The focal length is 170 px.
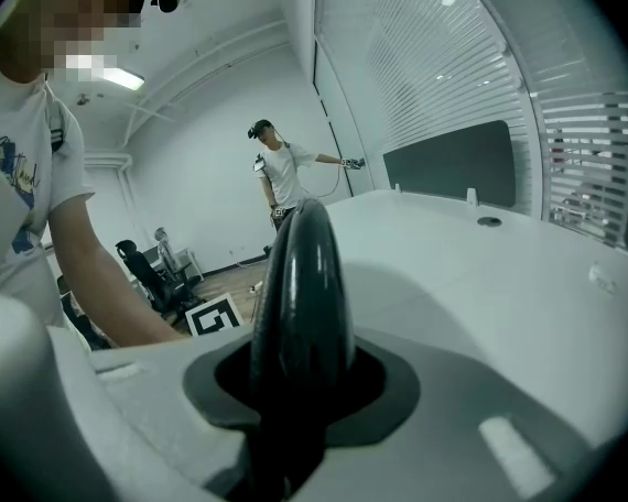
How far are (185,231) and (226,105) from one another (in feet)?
7.872

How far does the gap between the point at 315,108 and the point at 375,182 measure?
176.5cm

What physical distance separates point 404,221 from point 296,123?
246.8cm

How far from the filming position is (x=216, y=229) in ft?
8.764

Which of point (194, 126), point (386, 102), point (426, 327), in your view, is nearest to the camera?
point (426, 327)

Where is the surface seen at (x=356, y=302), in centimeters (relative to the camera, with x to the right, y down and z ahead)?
(7.1, 8.6, 27.1)

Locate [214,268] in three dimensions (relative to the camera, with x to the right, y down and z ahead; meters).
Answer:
(-1.973, 0.361, 2.962)

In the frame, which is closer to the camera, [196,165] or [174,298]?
[174,298]

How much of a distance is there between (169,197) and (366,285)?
3.666 meters

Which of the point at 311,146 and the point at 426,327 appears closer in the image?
the point at 426,327

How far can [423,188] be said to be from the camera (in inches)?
26.91

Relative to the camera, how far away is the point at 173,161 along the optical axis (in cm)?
214.6

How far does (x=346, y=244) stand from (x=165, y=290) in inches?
72.39

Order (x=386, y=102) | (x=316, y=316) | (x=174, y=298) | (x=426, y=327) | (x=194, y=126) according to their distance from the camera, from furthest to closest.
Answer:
1. (x=194, y=126)
2. (x=174, y=298)
3. (x=386, y=102)
4. (x=426, y=327)
5. (x=316, y=316)

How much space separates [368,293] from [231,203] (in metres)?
2.817

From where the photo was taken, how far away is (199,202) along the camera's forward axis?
246.6 centimetres

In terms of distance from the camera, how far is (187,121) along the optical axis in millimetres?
1909

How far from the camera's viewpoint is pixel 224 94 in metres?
1.801

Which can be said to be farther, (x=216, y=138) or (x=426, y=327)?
(x=216, y=138)

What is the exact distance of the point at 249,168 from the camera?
232.4 centimetres

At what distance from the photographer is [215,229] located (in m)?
2.670

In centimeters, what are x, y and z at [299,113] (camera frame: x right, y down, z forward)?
(-19.3, -205.9, 202.4)

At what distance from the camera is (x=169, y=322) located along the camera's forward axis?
170.8cm
